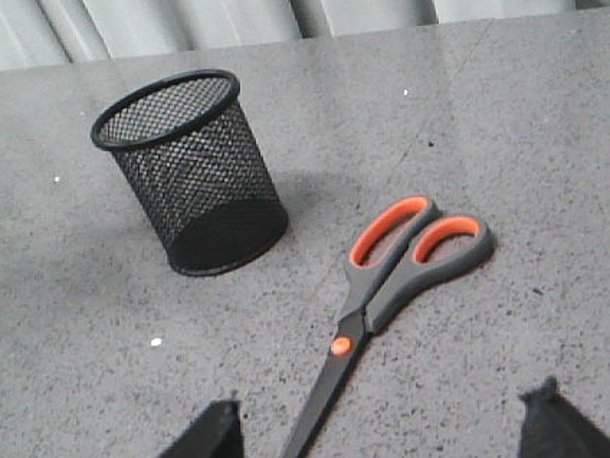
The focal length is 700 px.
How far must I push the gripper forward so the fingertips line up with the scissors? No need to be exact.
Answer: 271 mm.
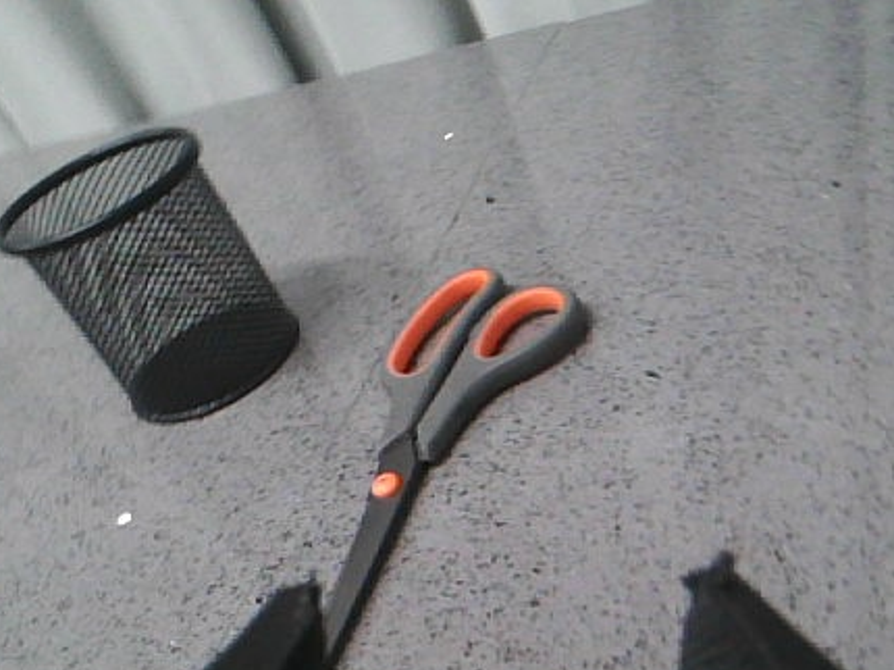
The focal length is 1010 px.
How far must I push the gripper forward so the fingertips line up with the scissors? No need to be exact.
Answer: 258 mm.
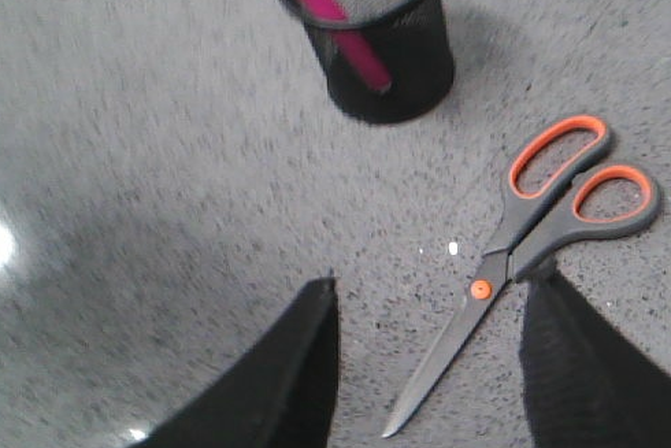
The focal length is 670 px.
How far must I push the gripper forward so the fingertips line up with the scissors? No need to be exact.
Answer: 220 mm.
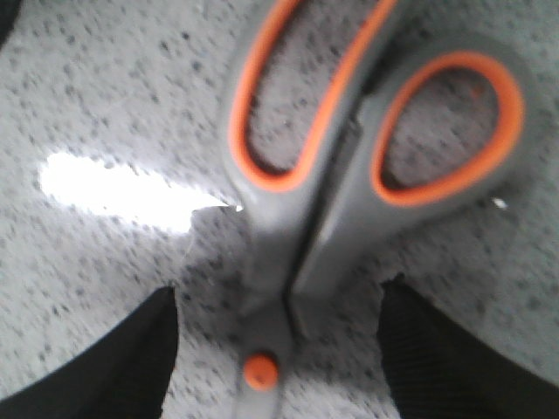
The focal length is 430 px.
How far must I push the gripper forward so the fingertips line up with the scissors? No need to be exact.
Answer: 13 mm.
